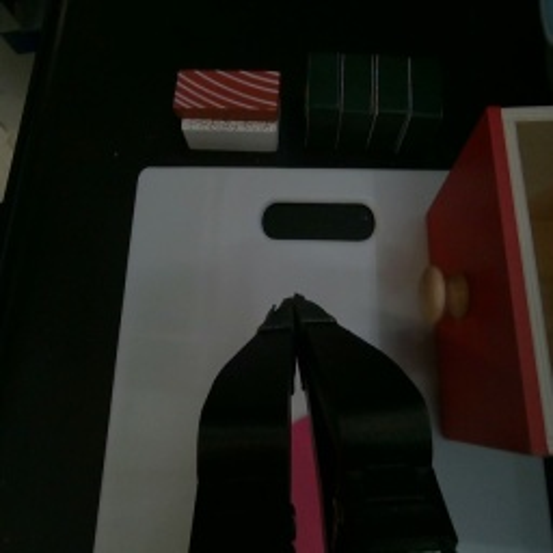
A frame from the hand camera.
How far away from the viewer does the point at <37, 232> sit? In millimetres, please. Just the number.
259
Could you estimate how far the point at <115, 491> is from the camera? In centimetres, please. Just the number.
21.3
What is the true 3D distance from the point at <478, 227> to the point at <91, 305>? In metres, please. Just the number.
0.249
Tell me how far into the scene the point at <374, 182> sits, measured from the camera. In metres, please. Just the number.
0.252
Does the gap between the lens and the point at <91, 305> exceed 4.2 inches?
yes
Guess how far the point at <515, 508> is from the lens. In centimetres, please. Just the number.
20.3
